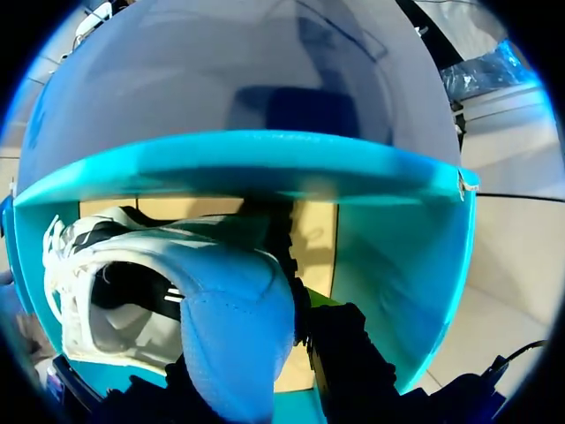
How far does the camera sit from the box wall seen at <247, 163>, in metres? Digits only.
0.038
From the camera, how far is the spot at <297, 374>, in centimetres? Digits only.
19.0
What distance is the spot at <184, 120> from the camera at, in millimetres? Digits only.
162
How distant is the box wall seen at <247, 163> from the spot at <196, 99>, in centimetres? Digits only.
18.9
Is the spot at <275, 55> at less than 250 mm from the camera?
yep
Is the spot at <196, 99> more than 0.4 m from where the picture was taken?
nope
